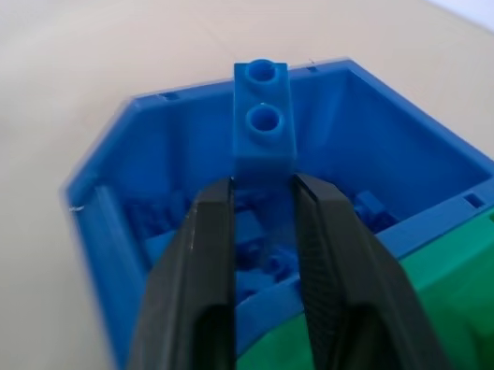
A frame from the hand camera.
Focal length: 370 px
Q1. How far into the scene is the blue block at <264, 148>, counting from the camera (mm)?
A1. 98

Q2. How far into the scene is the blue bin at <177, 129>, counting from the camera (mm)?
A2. 187

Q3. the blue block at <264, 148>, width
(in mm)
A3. 16

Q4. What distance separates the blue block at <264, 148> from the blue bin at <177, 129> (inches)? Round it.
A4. 4

